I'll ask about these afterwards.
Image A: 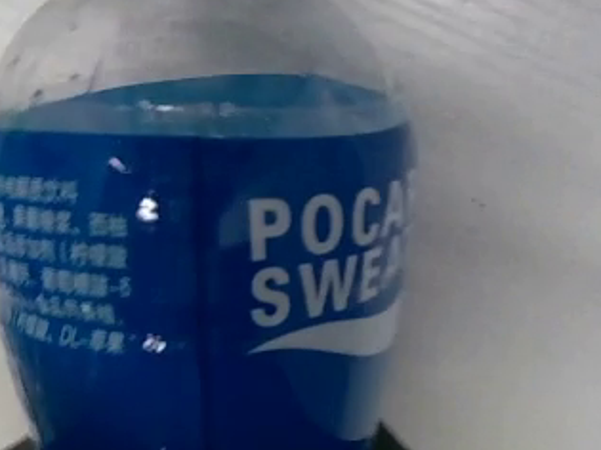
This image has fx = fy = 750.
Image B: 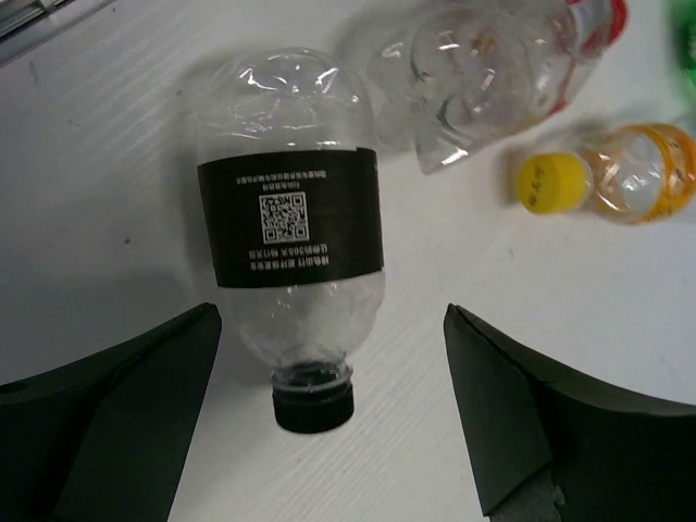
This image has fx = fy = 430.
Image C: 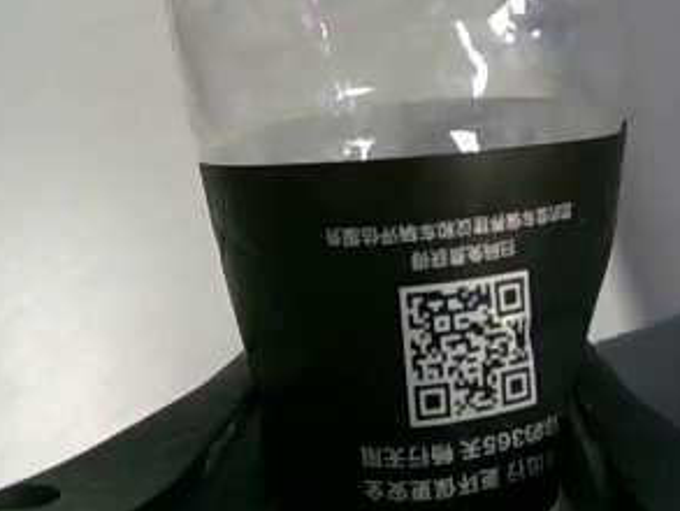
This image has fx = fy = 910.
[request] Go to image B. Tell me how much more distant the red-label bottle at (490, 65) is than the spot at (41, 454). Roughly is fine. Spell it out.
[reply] eighty-three millimetres
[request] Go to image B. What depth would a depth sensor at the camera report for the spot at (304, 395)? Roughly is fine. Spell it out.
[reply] one hundred fifty-six millimetres
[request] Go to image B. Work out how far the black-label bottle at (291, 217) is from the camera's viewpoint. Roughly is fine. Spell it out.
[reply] one hundred thirty-two millimetres
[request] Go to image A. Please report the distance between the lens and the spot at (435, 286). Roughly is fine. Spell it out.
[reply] one hundred forty-eight millimetres
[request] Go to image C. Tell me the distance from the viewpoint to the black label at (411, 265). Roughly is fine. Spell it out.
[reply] ninety-seven millimetres
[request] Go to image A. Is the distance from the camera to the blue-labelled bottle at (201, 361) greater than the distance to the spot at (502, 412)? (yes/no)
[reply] no
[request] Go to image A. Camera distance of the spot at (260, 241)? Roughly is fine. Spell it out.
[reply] seventy-six millimetres
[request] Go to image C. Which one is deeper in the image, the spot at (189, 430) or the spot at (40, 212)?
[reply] the spot at (40, 212)
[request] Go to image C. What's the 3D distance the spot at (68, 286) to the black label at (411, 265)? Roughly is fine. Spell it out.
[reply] three hundred ninety-three millimetres
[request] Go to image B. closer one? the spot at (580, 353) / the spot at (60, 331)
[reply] the spot at (60, 331)
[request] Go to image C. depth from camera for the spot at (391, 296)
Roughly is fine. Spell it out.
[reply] ninety-eight millimetres
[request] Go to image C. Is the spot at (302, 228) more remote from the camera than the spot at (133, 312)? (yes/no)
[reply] no
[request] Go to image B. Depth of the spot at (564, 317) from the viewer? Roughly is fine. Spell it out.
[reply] two hundred seventy-five millimetres
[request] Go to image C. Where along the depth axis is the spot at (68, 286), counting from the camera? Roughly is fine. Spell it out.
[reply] four hundred sixty-four millimetres
